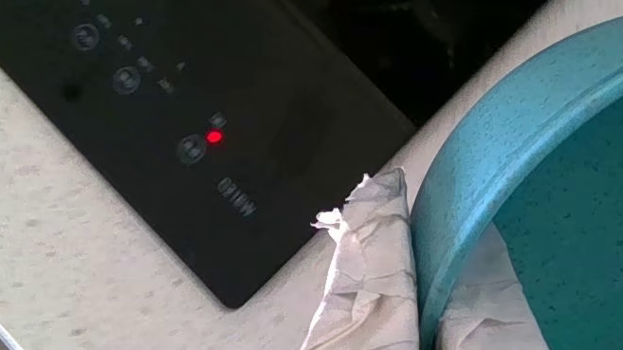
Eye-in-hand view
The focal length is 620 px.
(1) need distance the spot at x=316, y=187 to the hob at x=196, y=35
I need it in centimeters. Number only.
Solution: 9
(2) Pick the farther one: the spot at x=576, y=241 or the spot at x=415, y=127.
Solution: spot at x=415, y=127
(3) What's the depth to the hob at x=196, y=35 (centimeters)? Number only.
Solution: 31
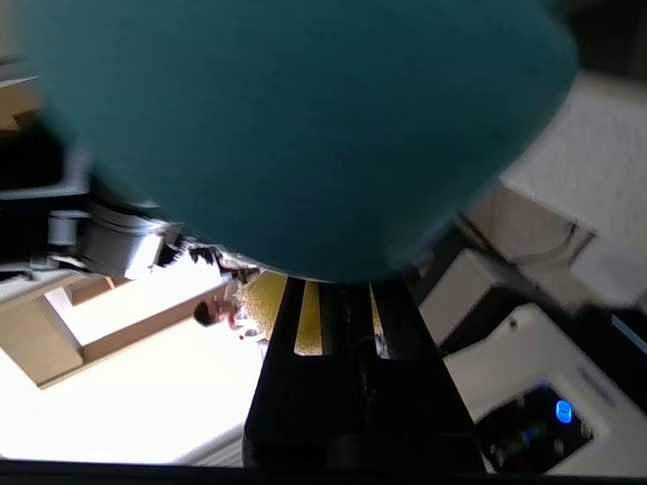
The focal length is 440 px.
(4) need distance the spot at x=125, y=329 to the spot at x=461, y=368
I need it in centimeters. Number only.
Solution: 420
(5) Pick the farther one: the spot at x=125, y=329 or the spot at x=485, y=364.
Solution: spot at x=125, y=329
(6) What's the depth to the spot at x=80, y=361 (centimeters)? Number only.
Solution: 360
